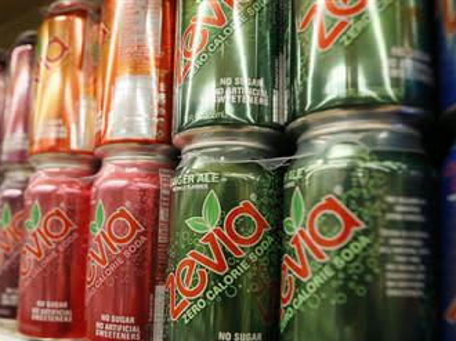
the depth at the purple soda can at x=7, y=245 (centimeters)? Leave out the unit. 58.7
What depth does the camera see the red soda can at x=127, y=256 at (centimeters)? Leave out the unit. 46.4
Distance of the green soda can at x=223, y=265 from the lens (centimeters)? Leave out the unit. 41.0
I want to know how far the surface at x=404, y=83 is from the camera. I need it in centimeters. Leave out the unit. 37.0
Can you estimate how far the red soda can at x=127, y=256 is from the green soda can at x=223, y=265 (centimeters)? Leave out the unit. 7.5
